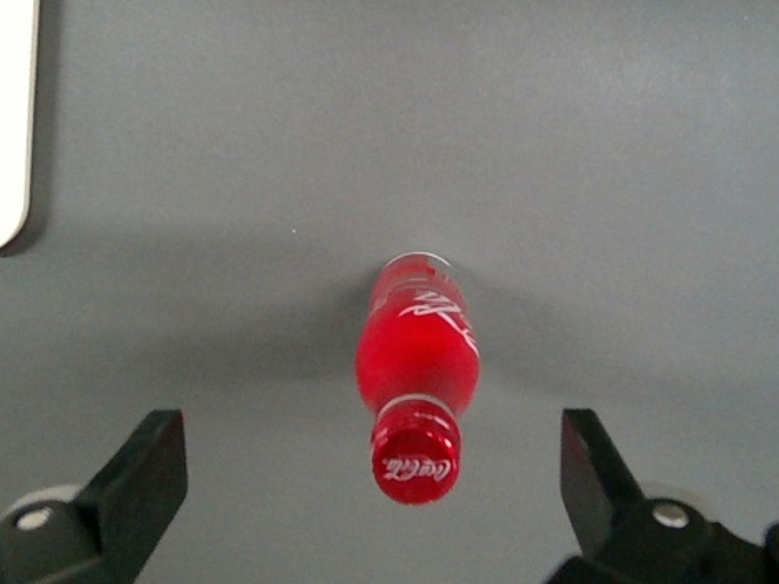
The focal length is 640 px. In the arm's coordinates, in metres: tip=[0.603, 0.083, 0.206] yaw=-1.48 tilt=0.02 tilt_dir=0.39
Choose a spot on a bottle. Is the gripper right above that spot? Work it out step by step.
Bottle: pixel (419, 357)
Spot straight below the gripper: (383, 314)
Error right in the picture ~ 0.013 m
Error up in the picture ~ -0.008 m
Picture right, in the arm's axes = (cos(yaw), sin(yaw)) = (cos(-1.48), sin(-1.48)) = (0.091, -0.996)
Picture up, in the arm's axes = (-sin(yaw), cos(yaw)) = (0.996, 0.091)
Move = error right * picture right + error up * picture up = 0.013 * (0.091, -0.996) + (-0.008) * (0.996, 0.091) = (-0.007, -0.014) m
Goal = tip + move = (0.603, 0.083) + (-0.007, -0.014) = (0.596, 0.069) m
Length of the move = sqrt((-0.007)**2 + (-0.014)**2) = 0.016 m
Lined up (within 0.02 m)? 0.016 < 0.02, so yes
